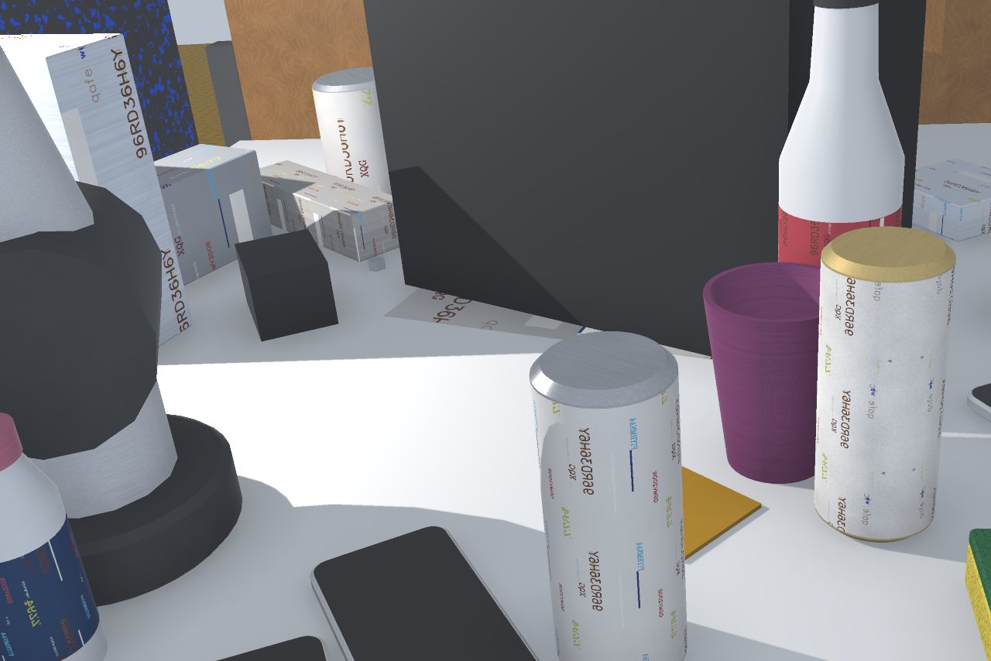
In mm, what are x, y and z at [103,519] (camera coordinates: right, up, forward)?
(-182, -88, 516)

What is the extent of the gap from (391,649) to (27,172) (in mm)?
249

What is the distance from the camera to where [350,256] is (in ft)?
2.890

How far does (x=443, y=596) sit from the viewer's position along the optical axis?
484 mm

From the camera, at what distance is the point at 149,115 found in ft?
3.875

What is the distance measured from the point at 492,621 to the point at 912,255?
229 millimetres

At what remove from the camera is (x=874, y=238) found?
0.471 m

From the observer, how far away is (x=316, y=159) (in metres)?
1.146

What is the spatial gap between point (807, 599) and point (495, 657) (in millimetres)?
135

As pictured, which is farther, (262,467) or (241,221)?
(241,221)

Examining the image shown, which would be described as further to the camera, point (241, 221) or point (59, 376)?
point (241, 221)

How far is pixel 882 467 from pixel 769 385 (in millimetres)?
65

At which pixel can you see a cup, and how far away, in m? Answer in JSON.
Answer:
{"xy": [766, 367], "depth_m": 0.514}

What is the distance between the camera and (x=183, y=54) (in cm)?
545.5

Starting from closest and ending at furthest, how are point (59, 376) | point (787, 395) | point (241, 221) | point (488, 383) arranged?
point (59, 376)
point (787, 395)
point (488, 383)
point (241, 221)

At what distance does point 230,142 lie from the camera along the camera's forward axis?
3.078 metres

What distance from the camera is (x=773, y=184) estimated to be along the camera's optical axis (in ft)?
1.972

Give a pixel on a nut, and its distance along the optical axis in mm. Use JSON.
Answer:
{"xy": [376, 263], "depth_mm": 850}

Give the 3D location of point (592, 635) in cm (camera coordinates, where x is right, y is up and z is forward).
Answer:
(3.7, -11.5, 42.1)
